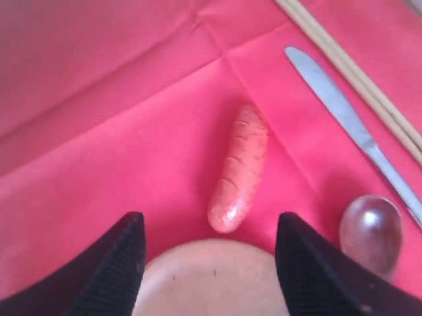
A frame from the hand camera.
The sausage at pixel <240, 168> vs. the knife at pixel <343, 112> — which is nearer the gripper?
Answer:
The sausage is closer.
